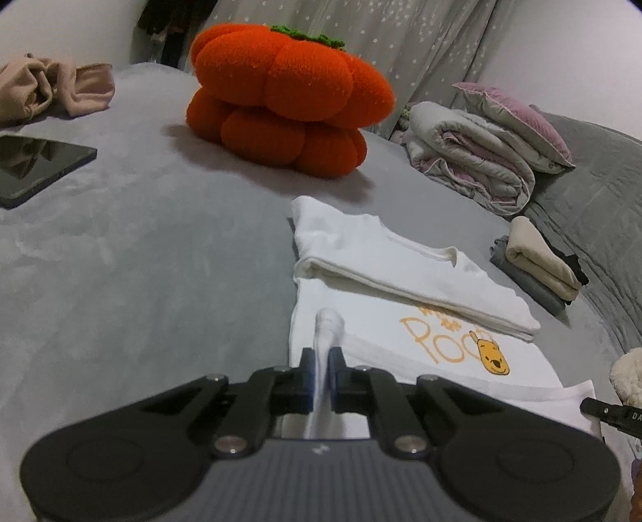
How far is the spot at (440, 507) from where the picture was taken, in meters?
0.039 metres
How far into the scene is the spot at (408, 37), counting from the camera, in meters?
1.819 metres
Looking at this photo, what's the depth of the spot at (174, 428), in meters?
0.060 metres
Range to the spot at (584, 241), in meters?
0.775 metres
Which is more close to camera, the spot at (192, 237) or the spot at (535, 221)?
the spot at (192, 237)
